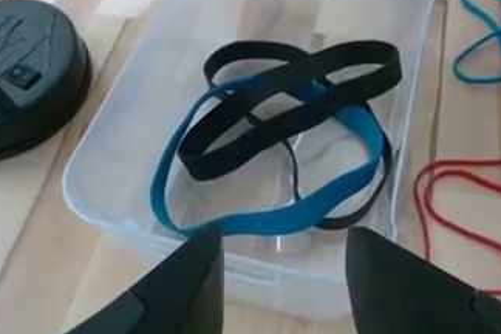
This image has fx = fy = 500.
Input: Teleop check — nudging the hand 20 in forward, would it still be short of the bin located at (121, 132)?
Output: No.
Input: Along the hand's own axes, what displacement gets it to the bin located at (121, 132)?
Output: 0.089 m left / 0.039 m down / 0.218 m forward.
